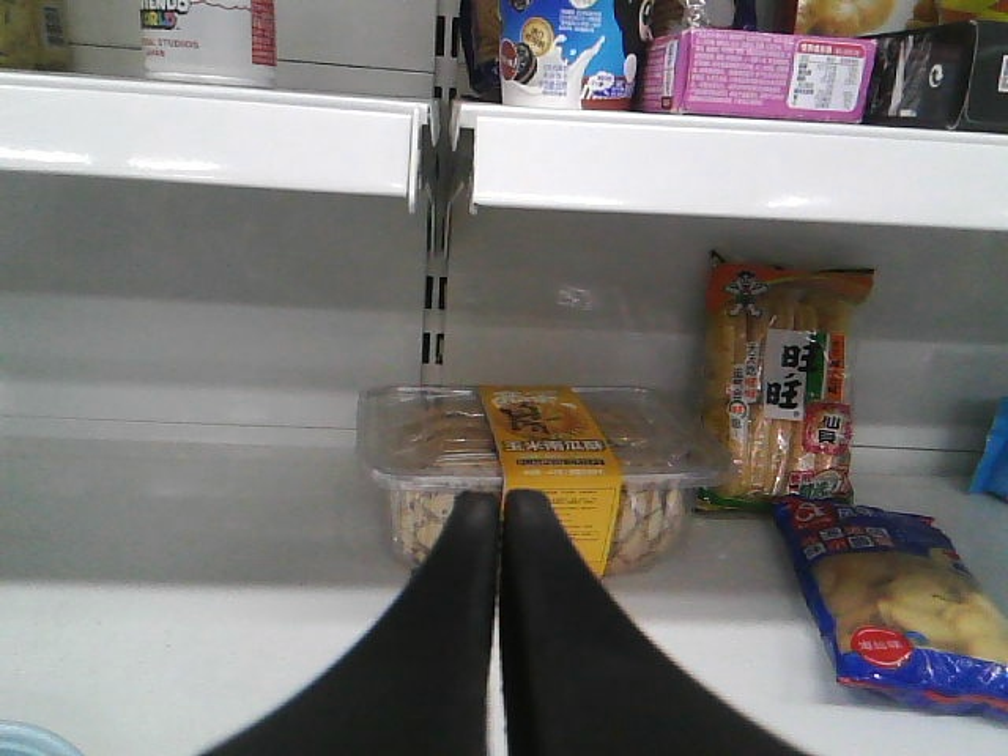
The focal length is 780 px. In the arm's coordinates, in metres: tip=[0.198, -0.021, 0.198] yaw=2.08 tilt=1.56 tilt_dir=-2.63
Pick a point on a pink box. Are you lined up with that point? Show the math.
Pink box: at (704, 71)
Going straight down, the gripper lands: below the picture
Gap right in the picture ≈ 0.083 m
Gap up in the picture ≈ 0.253 m
Picture right, in the arm's axes = (cos(yaw), sin(yaw)) = (cos(2.08), sin(2.08)) = (-0.487, 0.873)
Picture up, in the arm's axes = (-sin(yaw), cos(yaw)) = (-0.873, -0.487)
Move = gap right × picture right + gap up × picture up = 0.083 × (-0.487, 0.873) + 0.253 × (-0.873, -0.487) = (-0.261, -0.051) m
New position = tip + move = (0.198, -0.021) + (-0.261, -0.051) = (-0.063, -0.072) m
Distance to move = √((-0.261)² + (-0.051)²) = 0.266 m
Lined up (within 0.02 m)? 0.266 ≥ 0.02, so no
